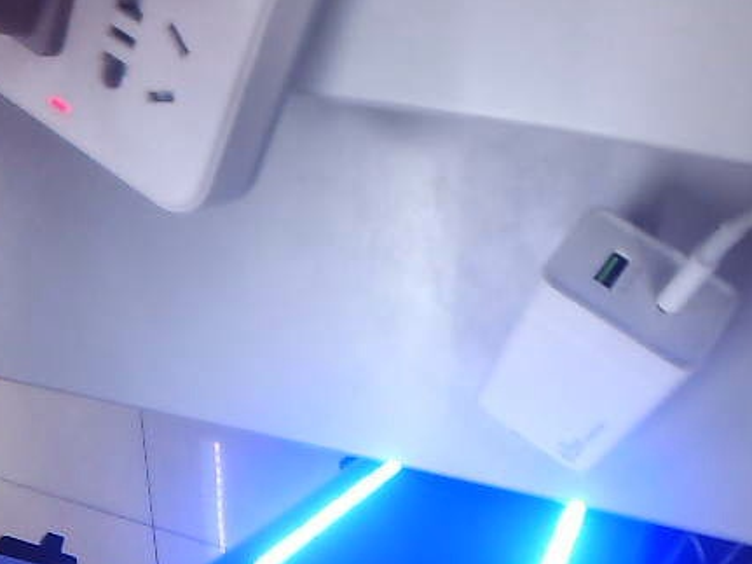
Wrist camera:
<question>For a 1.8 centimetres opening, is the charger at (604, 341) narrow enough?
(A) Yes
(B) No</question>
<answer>B</answer>
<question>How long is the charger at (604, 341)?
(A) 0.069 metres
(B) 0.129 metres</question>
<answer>A</answer>
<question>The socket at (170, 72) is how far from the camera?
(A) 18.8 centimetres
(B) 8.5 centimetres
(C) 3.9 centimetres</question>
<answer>A</answer>
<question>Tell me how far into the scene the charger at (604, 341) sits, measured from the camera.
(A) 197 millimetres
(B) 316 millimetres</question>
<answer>A</answer>
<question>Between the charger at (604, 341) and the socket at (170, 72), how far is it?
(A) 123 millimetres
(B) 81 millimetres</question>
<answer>A</answer>
